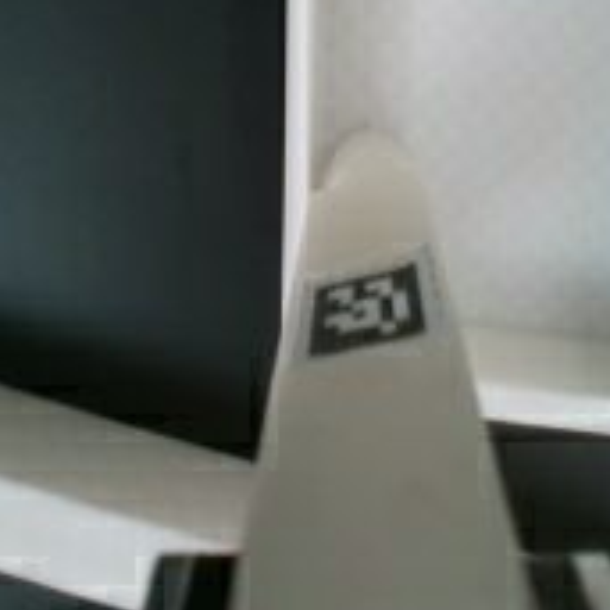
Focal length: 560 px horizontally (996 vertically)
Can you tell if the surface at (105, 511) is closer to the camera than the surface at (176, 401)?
Yes
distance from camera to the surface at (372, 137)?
18cm
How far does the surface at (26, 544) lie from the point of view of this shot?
18cm
